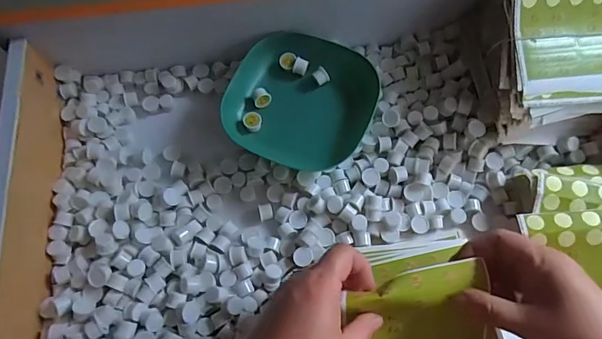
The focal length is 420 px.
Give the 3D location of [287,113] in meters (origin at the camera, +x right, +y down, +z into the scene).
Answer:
(-0.013, -0.056, 0.427)

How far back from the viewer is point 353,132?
39.2cm

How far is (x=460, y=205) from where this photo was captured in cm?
39.9

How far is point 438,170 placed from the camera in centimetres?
40.8

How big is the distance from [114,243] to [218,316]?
11.7 centimetres

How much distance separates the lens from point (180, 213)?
0.41 meters

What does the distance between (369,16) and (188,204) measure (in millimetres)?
284

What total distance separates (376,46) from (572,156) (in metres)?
0.23

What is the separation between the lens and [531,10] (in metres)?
0.35

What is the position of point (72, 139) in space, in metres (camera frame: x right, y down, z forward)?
(-0.230, -0.030, 0.437)

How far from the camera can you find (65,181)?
0.41 meters

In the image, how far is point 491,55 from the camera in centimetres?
38.9

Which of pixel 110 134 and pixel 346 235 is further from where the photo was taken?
pixel 110 134

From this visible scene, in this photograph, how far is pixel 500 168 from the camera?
1.331 feet

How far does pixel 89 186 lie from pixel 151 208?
0.07 meters

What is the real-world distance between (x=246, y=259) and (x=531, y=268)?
22.9 cm

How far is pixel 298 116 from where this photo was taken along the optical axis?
1.397 ft

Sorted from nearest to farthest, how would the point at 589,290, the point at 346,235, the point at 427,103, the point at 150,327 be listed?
the point at 589,290 → the point at 150,327 → the point at 346,235 → the point at 427,103

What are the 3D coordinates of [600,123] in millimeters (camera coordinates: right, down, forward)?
(303, -46, 417)

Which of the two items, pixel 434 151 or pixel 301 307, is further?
pixel 434 151

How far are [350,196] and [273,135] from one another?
94mm

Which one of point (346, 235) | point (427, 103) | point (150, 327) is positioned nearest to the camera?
point (150, 327)
